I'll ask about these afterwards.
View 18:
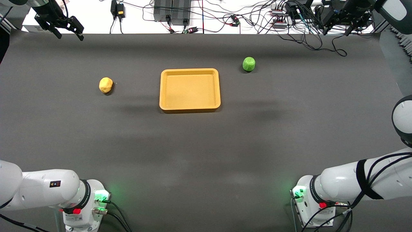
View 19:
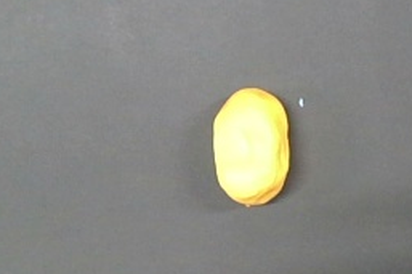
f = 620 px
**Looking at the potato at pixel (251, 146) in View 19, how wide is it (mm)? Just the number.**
61

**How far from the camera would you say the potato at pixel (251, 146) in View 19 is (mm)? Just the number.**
475

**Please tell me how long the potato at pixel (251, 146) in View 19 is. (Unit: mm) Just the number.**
92

